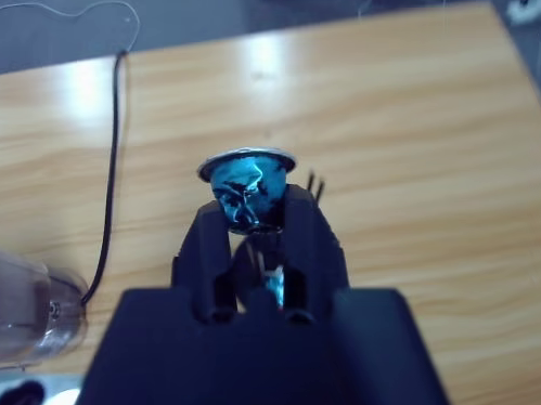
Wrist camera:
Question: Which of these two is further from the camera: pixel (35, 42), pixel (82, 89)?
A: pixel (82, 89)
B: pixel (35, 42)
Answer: B

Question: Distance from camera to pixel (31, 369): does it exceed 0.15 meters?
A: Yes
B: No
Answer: A

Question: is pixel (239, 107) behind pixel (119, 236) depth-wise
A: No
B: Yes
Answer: B

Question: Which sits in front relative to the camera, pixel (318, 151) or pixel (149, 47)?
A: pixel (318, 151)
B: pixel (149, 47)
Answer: A

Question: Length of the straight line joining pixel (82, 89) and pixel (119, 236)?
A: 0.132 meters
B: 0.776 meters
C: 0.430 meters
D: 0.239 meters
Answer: D

